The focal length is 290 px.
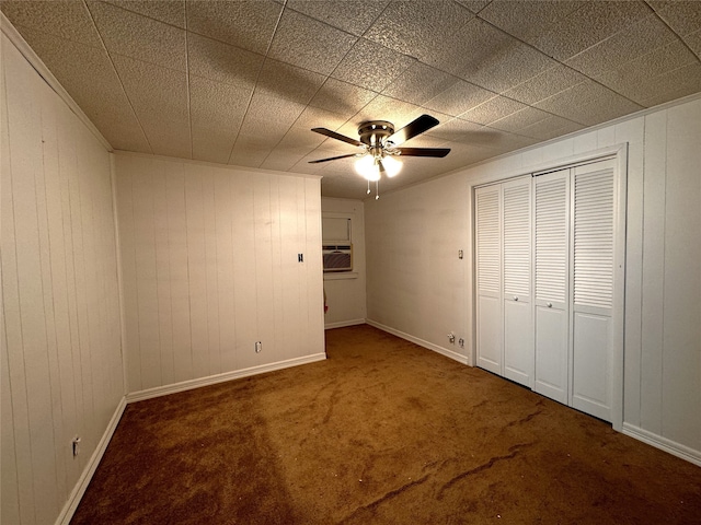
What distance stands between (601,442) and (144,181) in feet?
14.8

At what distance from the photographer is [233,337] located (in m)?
3.29

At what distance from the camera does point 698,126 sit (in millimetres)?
1837

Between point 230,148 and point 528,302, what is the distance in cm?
328

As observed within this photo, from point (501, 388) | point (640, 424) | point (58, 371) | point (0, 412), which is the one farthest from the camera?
point (501, 388)

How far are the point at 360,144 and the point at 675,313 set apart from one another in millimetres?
2461

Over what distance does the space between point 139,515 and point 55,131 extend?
219 centimetres

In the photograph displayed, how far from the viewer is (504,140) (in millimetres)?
2602

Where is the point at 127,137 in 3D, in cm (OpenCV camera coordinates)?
(-186, -104, 239)

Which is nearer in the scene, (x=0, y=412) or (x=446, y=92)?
(x=0, y=412)

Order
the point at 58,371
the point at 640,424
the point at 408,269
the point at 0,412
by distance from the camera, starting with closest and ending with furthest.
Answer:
the point at 0,412 → the point at 58,371 → the point at 640,424 → the point at 408,269

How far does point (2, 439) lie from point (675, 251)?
367cm

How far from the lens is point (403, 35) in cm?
128

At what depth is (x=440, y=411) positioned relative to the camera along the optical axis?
255 centimetres

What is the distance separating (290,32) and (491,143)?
2119mm

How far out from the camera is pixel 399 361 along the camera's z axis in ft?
12.1

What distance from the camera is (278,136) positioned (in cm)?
240

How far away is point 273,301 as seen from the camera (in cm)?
352

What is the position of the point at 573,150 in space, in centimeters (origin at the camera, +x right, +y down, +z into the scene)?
(192, -97, 247)

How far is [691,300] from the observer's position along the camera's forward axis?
74.5 inches

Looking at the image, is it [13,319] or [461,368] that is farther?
[461,368]

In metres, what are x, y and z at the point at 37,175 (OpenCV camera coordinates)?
(-1.55, -0.43, 1.43)

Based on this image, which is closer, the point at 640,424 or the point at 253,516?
the point at 253,516
